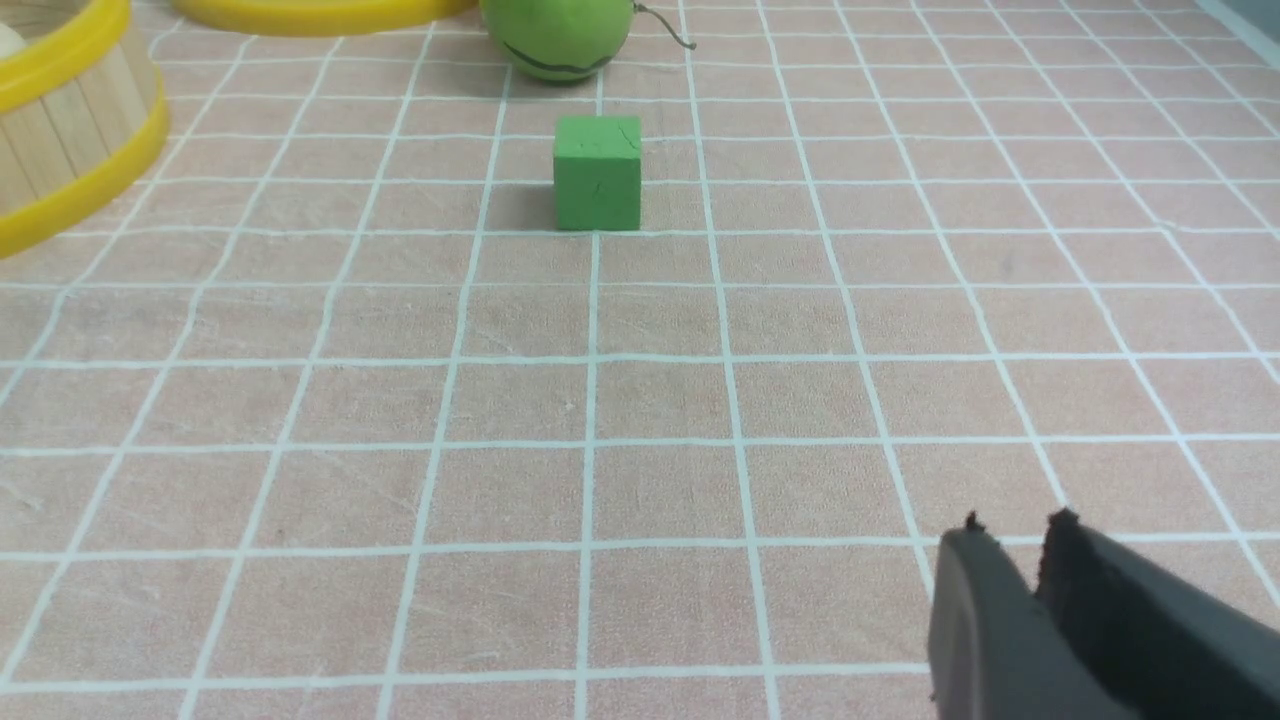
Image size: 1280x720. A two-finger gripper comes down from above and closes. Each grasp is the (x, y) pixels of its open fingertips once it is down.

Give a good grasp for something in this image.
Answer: [[533, 191], [665, 192]]

